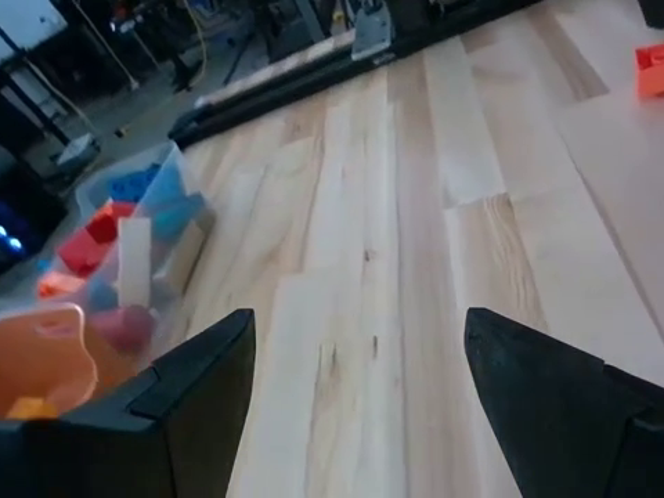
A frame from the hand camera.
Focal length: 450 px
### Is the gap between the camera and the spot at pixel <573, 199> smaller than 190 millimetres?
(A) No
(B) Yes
A

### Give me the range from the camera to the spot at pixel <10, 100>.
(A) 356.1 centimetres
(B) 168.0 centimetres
A

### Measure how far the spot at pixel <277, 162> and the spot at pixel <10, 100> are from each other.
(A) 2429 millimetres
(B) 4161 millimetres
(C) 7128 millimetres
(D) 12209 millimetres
B

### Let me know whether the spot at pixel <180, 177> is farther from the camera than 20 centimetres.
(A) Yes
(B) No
A

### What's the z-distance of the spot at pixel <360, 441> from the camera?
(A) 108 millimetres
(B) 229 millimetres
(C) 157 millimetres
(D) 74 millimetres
B

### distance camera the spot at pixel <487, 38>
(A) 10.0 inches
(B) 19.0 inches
B

